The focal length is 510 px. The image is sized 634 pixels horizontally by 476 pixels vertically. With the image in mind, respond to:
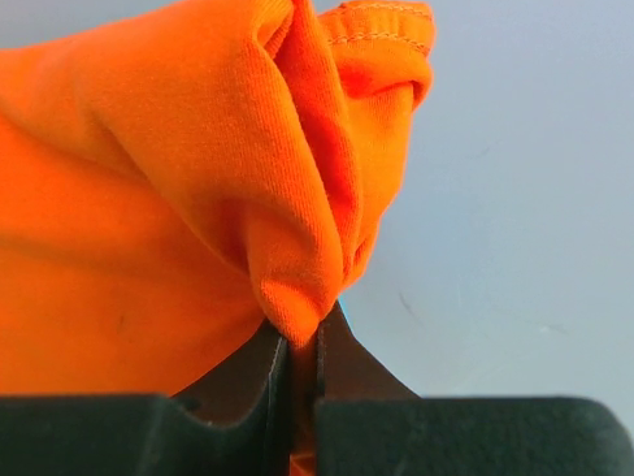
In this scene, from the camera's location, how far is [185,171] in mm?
115

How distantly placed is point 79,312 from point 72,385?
0.027 metres

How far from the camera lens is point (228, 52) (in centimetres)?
10.8

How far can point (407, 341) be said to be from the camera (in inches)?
19.67

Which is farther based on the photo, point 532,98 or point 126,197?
point 532,98

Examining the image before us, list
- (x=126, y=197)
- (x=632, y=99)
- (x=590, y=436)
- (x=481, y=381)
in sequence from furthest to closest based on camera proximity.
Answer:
(x=481, y=381) > (x=632, y=99) > (x=126, y=197) > (x=590, y=436)

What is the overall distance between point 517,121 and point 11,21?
0.341 meters

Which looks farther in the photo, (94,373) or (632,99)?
(632,99)

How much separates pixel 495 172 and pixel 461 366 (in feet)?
0.597

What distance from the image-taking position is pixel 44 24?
30.7cm

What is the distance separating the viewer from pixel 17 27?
0.301 metres

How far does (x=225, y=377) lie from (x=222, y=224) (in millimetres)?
43

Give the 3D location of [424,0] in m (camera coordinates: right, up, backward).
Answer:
(0.086, 0.189, -0.403)

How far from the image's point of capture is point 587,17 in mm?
331

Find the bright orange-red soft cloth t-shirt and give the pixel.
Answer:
(143, 185)

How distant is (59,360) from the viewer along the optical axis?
0.565 feet

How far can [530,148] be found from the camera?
380mm

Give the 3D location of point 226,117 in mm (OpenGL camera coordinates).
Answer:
(-19, 26, -109)
